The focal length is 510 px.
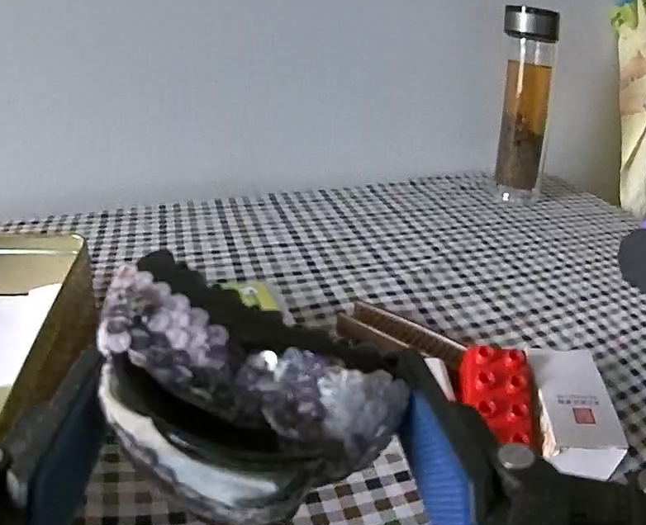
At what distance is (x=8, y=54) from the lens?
0.353 m

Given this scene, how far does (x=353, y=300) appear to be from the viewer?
326 millimetres

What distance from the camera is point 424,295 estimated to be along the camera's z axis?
0.335m

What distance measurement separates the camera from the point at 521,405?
0.663 ft

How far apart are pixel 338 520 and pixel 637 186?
23.68 inches

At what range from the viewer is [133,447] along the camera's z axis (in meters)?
0.087

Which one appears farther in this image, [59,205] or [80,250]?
[59,205]

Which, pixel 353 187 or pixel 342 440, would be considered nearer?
pixel 342 440

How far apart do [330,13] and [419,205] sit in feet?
0.664

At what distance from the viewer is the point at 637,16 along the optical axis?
54.7 cm

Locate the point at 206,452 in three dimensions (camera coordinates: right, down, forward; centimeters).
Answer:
(-2.0, 3.4, 8.3)

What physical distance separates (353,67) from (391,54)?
0.047 metres

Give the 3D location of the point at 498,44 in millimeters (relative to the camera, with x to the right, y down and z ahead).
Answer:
(211, -246, 523)

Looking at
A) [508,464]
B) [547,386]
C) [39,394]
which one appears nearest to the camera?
[508,464]

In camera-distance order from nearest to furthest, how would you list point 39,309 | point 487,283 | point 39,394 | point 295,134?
point 39,394, point 39,309, point 487,283, point 295,134

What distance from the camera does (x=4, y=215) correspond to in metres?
0.413

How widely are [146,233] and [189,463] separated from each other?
1.117 feet

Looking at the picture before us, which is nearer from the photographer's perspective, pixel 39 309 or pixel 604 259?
pixel 39 309

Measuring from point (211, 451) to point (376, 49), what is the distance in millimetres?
462

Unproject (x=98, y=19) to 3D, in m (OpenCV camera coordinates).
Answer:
(-0.192, -0.214, 0.374)

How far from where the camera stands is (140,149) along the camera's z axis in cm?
44.1

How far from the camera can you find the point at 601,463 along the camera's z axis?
182 mm

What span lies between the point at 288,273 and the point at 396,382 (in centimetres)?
25.2
